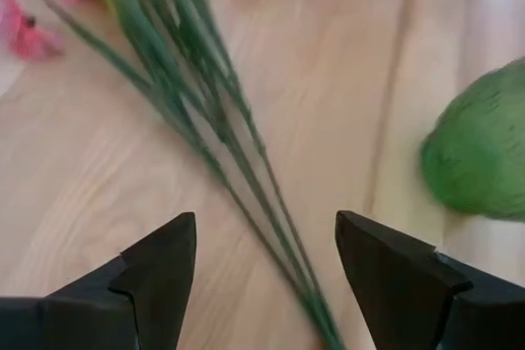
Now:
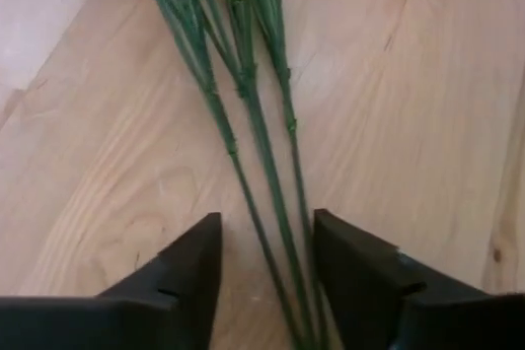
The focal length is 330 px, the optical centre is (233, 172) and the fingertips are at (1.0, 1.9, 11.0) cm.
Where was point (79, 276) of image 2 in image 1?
[65, 270]
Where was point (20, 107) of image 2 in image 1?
out of view
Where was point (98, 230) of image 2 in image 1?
[82, 230]
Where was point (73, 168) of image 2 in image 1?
[54, 176]
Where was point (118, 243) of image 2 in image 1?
[101, 242]
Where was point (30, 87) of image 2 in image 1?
[2, 100]
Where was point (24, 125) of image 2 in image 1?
out of view
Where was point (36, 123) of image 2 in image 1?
[12, 134]
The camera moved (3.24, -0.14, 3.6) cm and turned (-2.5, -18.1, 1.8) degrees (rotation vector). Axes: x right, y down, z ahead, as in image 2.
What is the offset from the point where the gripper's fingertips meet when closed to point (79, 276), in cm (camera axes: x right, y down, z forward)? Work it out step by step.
Same point in image 1: (65, 270)
Lens distortion: small
Corrected for the turn = (65, 270) rotated by (2.5, 18.1, -1.8) degrees = (185, 249)
Parallax in x = 185 - 79 = 106 px
Pixels from centre = 185 - 233 = -48 px
Depth = (focal length * move right - pixels from centre * move ahead) / parallax = (330 * 3.24 - (-48) * 3.6) / 106 = (1069.2 - (-172.8)) / 106 = 1242 / 106 = 11.7 cm
Right of the camera = (x - centre x) * depth / focal length = (79 - 233) * 11.7 / 330 = -5.5 cm
Down from the camera = (y - centre y) * depth / focal length = (276 - 172) * 11.7 / 330 = 3.7 cm
From the fingertips = (right, down, depth) - fingertips = (-5.5, 3.7, 11.7) - (1.0, 1.9, 11.0) = (-6.5, 1.8, 0.7) cm
Between the fingers? no
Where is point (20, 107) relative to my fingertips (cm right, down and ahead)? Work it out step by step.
Same point in image 1: out of view, so can't triangulate
Depth by eye ≈ 14.1 cm
Right of the camera = (x - centre x) * depth / focal length = (20 - 233) * 14.1 / 330 = -9.1 cm
Down from the camera = (y - centre y) * depth / focal length = (107 - 172) * 14.1 / 330 = -2.8 cm
From the fingertips = (right, down, depth) - fingertips = (-9.1, -2.8, 14.1) - (1.0, 1.9, 11.0) = (-10.1, -4.7, 3.1) cm
Between the fingers? no
